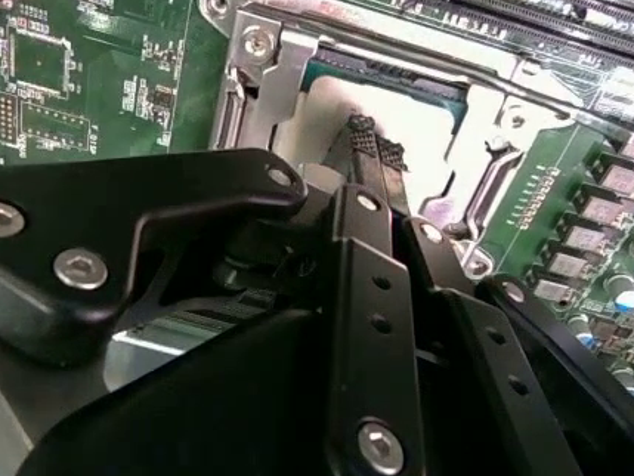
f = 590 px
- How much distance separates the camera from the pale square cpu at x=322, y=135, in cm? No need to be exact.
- roughly 16 centimeters
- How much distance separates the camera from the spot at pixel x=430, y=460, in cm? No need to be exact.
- roughly 8 centimeters
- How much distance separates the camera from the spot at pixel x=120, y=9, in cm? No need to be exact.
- roughly 15 centimeters
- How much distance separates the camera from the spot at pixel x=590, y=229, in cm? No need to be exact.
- roughly 17 centimeters
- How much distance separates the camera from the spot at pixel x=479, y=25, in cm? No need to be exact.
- roughly 14 centimeters
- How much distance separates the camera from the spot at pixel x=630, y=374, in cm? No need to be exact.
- roughly 21 centimeters
